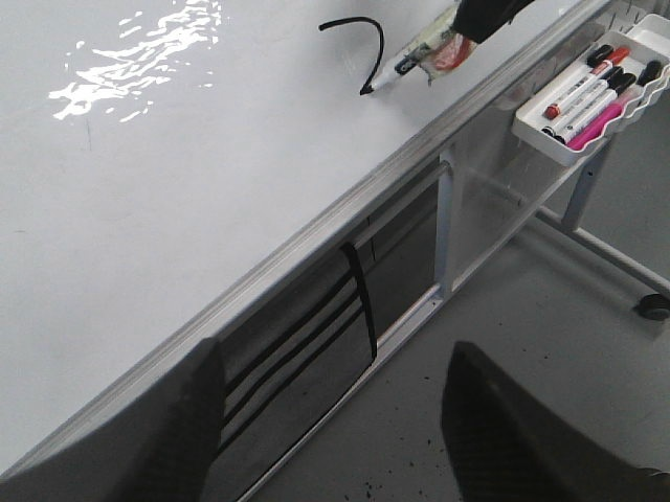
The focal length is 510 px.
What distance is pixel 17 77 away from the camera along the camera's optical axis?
265 millimetres

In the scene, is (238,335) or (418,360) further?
(418,360)

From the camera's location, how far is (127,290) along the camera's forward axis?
30.8 centimetres

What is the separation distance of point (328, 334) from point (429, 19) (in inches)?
12.30

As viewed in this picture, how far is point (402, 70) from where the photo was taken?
35.0 centimetres

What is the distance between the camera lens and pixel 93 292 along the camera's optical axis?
0.299 metres

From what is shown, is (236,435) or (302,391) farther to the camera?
(302,391)

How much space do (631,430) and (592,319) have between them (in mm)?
239

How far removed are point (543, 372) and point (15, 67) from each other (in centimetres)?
111.5

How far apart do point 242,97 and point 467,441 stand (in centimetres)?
26.9

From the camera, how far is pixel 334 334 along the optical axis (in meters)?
0.545

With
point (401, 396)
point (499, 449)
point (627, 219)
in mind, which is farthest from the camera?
point (627, 219)

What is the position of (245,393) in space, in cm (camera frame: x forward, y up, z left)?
(48.0, -15.2, 8.3)

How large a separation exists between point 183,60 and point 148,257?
11.8 cm

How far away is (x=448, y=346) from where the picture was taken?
3.820ft

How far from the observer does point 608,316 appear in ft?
3.825

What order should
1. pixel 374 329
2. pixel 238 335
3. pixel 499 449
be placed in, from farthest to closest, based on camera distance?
pixel 374 329 → pixel 238 335 → pixel 499 449

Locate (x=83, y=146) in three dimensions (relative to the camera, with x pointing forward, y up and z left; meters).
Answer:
(0.284, 0.045, 0.138)

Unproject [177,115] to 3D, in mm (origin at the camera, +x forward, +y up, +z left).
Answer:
(306, 68, 93)

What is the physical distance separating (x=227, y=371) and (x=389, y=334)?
1.050 feet

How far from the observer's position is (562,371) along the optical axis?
3.644 feet

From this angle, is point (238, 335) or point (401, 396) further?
point (401, 396)

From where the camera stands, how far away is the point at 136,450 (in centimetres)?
6.9
